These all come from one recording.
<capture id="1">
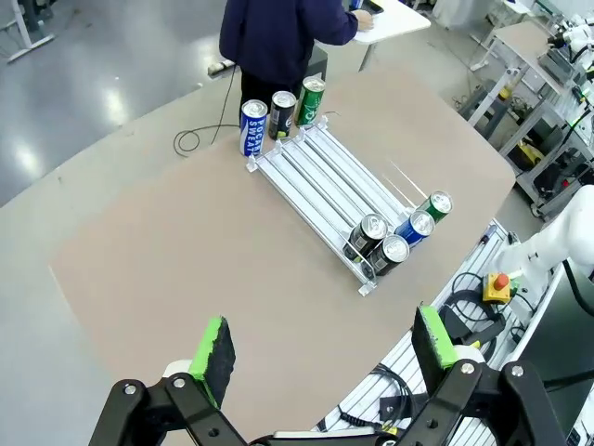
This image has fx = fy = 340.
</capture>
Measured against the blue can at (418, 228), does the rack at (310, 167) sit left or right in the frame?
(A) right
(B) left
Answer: (B)
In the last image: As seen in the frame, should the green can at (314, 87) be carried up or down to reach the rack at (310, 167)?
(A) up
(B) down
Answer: (B)
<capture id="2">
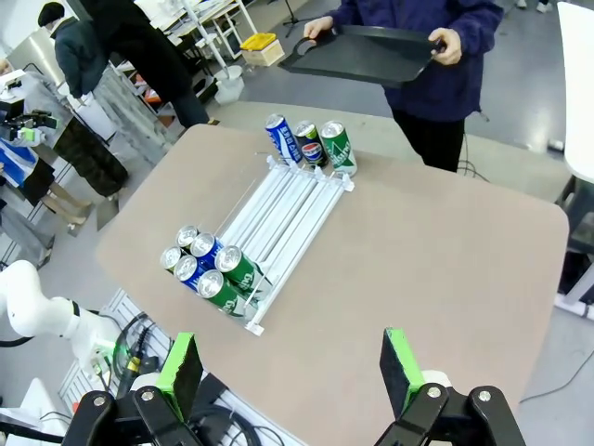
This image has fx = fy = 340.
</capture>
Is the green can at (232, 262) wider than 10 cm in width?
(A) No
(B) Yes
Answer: (A)
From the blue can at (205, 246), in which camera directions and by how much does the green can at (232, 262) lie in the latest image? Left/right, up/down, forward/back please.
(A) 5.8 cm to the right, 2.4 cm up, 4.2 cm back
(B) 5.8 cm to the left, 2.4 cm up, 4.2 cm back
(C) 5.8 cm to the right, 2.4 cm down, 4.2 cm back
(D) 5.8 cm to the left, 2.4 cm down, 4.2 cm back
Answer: (C)
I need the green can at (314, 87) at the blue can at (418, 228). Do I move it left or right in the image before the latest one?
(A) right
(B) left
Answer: (A)
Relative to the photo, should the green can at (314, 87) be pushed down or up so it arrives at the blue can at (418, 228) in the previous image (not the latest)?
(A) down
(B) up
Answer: (A)
